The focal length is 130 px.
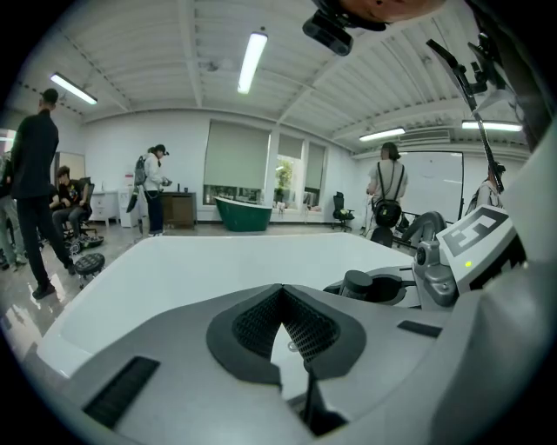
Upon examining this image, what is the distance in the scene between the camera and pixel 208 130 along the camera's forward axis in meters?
2.560

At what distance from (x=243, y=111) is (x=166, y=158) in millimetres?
2103

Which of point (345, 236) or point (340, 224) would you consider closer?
point (345, 236)

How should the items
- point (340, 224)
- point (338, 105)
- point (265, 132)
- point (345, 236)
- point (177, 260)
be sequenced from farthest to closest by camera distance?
point (340, 224) → point (265, 132) → point (338, 105) → point (345, 236) → point (177, 260)

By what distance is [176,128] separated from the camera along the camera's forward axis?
2210 mm

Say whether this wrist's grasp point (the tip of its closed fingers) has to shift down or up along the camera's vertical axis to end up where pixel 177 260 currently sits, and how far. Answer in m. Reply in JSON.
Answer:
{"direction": "down", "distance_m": 0.124}

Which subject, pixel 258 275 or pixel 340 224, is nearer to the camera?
pixel 258 275

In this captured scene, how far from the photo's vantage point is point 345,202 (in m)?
4.623

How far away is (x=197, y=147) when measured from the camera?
2.567 metres

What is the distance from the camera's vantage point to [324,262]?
0.665 meters

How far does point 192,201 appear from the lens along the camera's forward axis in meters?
2.348

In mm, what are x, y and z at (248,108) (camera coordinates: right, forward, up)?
(-768, 2514, 2701)

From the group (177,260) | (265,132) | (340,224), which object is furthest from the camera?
(340,224)

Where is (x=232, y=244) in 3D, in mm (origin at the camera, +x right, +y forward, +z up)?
(-257, 675, -126)

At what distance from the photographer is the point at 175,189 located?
2581mm

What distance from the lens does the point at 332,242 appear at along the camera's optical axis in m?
0.873

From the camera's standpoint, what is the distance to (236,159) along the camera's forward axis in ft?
10.107

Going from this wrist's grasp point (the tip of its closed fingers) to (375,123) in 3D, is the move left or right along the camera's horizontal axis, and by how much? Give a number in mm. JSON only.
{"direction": "right", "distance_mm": 2154}

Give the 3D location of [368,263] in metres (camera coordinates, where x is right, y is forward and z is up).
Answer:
(0.499, 0.648, -0.243)

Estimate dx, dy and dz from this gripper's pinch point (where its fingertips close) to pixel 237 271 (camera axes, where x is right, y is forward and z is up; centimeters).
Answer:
(-19.4, 41.5, -16.2)

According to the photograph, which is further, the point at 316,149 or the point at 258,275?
the point at 316,149

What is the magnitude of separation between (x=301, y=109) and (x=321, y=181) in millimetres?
2265

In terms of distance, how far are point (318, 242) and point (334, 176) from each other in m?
4.068

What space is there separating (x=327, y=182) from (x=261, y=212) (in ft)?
8.580

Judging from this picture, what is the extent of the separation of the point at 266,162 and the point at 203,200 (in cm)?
193.0

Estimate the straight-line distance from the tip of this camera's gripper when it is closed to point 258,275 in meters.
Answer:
0.469

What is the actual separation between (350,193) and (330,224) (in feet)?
4.942
